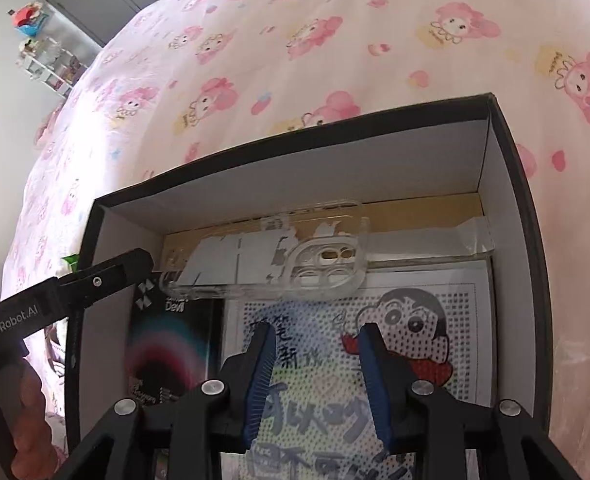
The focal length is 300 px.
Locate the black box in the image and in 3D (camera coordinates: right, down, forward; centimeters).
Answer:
(522, 222), at (8.7, -0.8, 9.1)

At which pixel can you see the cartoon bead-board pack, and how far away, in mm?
(417, 339), 141 mm

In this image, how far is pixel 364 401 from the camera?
143mm

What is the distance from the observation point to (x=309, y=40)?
0.308 m

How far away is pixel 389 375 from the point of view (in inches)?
3.10

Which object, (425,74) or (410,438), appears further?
(425,74)

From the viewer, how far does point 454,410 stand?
0.058 metres

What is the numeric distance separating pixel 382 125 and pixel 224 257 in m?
0.143

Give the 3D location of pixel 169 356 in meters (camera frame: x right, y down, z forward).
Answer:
(-0.098, 0.088, 0.205)

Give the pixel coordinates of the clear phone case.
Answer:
(267, 261)

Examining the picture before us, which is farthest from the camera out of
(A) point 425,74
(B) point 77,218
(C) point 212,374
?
(B) point 77,218

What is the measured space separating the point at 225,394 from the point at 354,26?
14.47 inches

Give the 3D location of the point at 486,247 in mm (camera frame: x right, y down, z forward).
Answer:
(109, 3, 146)

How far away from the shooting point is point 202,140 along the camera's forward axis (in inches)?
12.66

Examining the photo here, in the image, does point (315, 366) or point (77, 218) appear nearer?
point (315, 366)

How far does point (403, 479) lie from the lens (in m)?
0.117

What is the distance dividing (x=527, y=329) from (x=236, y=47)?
0.471 m

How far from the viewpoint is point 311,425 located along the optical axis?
15.0cm

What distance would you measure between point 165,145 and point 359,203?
0.928 feet

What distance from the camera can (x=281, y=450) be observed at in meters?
0.152
